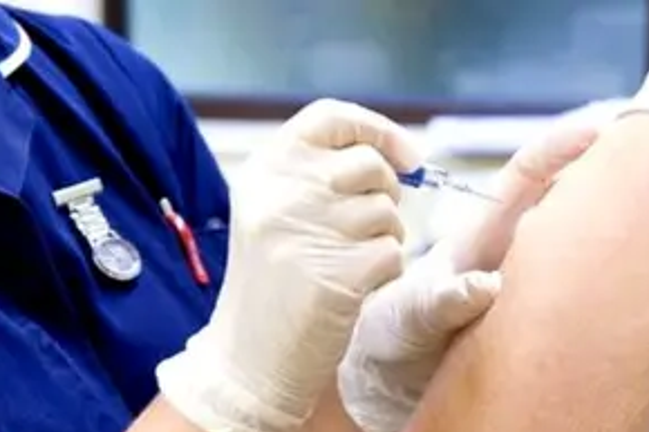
Q1. I'd like to know which is nearer the camera: the red pen or the white latex glove seen at 296,276.
A1. The white latex glove is closer.

Q2. Where along the depth axis is the syringe, counting from the camera?
A2. Close to 124cm.

Q3. Estimate how far from the lens pixel 455,292 is.
A3. Approximately 119cm.

Q4. Measure how far the white latex glove seen at 296,276 and the red pen seen at 184,240 are from each other.
A4. About 24cm.

Q5. What's the depth to pixel 372,345?
A5. Looks like 129cm.

Q6. Find the distance between pixel 144,310 and the camera.
A6. It's about 134cm away.

